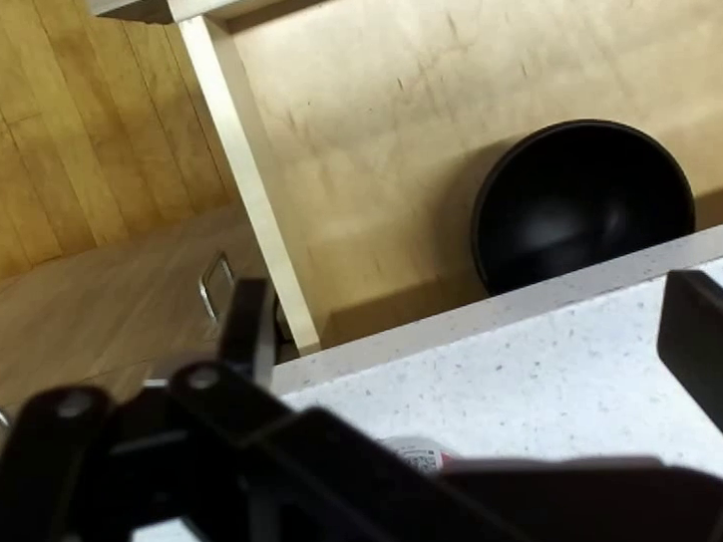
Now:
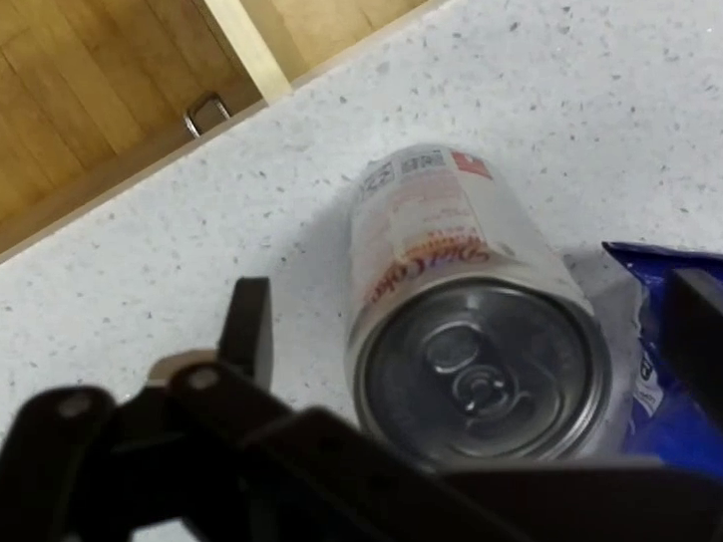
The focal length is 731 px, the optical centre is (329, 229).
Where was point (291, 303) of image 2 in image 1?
hidden
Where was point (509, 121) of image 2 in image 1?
[481, 421]
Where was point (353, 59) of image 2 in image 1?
[379, 361]
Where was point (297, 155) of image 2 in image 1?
hidden
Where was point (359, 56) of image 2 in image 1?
[384, 360]
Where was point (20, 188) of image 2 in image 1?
out of view
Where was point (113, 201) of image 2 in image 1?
hidden
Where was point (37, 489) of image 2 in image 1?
on the gripper
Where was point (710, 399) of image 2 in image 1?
on the gripper
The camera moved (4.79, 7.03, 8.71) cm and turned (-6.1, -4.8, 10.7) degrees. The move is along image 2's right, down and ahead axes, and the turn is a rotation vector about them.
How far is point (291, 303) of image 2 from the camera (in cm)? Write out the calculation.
Same point in image 1: hidden, so can't triangulate
Depth by eye ≈ 25.9 cm
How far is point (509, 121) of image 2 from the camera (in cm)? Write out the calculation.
Same point in image 1: (481, 421)
Lens distortion: small
Without the rotation = (481, 421) rotated by (6.1, 4.8, -10.7) degrees = (568, 307)
Parallax in y = 307 - 121 = 186 px
Pixels from centre = 307 - 229 = 78 px
Depth = (focal length · move down - pixels from centre · move ahead) / parallax = (731 · 7.03 - 78 · 8.71) / 186 = (5138.93 - 679.38) / 186 = 4459.55 / 186 = 24.0 cm
